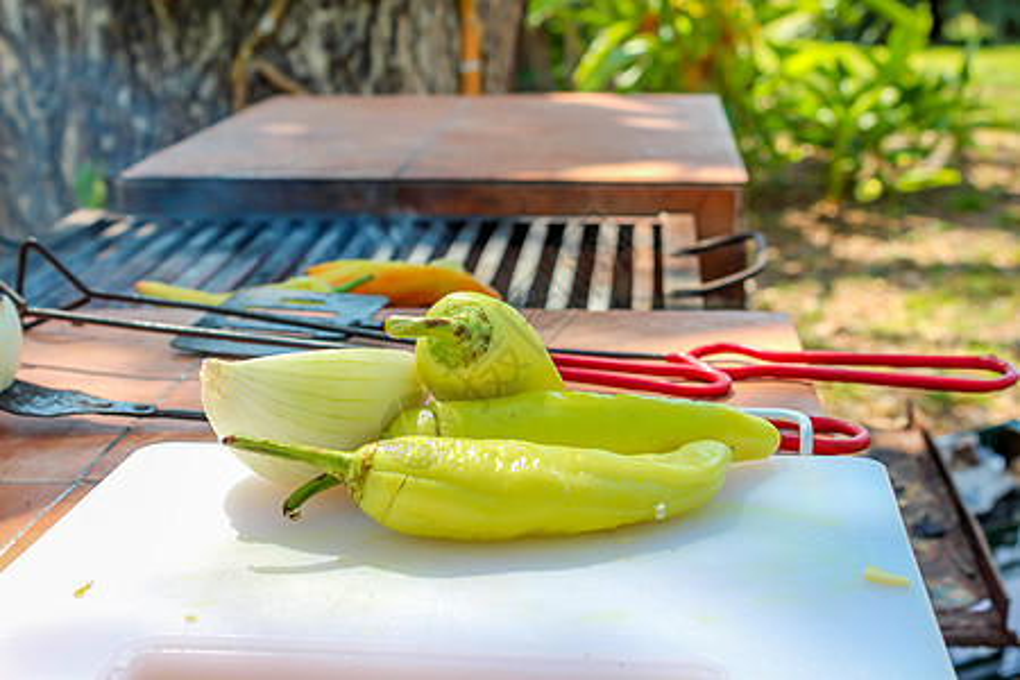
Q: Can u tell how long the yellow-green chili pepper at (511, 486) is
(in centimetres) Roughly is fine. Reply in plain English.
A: I'd say 16 centimetres.
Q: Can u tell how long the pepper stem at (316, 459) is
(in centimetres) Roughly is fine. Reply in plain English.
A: I'd say 5 centimetres.
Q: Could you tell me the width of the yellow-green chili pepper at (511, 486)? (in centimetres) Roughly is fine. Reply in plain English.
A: I'd put it at 3 centimetres.
